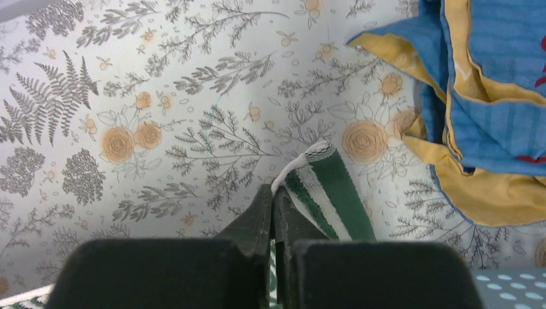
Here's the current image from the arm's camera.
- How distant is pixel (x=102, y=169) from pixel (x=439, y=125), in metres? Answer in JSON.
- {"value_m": 0.340}
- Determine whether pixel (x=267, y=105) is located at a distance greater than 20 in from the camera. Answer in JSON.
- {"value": false}
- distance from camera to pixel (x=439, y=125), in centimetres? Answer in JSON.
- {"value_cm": 21.9}
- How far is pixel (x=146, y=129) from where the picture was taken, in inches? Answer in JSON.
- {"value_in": 11.8}
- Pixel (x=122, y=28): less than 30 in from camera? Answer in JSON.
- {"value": true}
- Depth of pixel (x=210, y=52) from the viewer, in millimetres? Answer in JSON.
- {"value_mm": 286}
